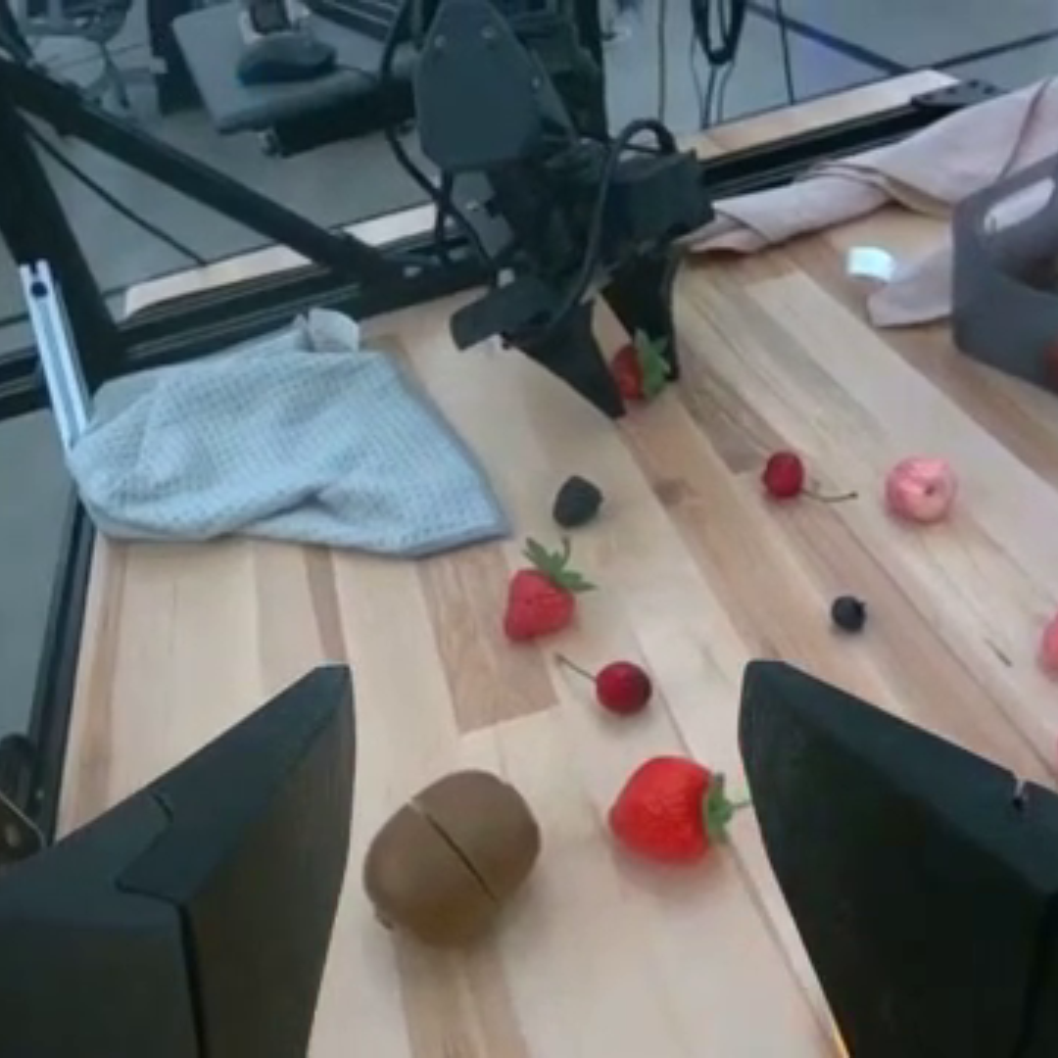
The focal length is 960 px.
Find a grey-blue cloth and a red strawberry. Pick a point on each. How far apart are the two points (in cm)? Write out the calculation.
Grey-blue cloth: pixel (283, 442), depth ~ 60.8 cm
Red strawberry: pixel (668, 818), depth ~ 33.8 cm
Gap across the image ~ 24.5 cm
Depth gap = 60.8 - 33.8 = 27.0 cm
Total distance = sqrt(gap across the image**2 + depth gap**2) = sqrt(24.5**2 + 27.0**2) = 36.5 cm
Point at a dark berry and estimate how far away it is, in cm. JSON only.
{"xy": [577, 501], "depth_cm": 49.8}
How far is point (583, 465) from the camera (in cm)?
54.2
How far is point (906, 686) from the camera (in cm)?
39.5
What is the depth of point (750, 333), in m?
0.610
